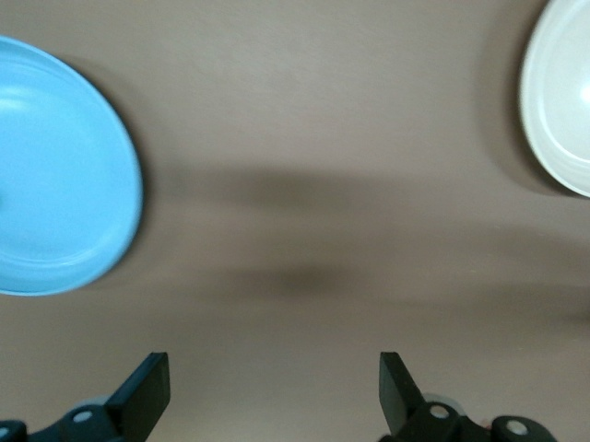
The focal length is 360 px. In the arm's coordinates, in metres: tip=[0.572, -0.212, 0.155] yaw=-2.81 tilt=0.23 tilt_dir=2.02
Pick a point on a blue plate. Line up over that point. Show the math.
Blue plate: pixel (70, 175)
Going straight down, the gripper lands at: (280, 237)
Gap right in the image ~ -0.170 m
Gap up in the image ~ 0.062 m
Image right, in the arm's axes = (cos(yaw), sin(yaw)) = (cos(-2.81), sin(-2.81)) = (-0.946, -0.326)
Image up, in the arm's axes = (-sin(yaw), cos(yaw)) = (0.326, -0.946)
Move = gap right * image right + gap up * image up = -0.170 * (-0.946, -0.326) + 0.062 * (0.326, -0.946) = (0.181, -0.003) m
New position = tip + move = (0.572, -0.212) + (0.181, -0.003) = (0.753, -0.215) m
Distance to move = sqrt(0.181**2 + (-0.003)**2) = 0.181 m
Already lined up (within 0.02 m)? 0.181 >= 0.02, so no
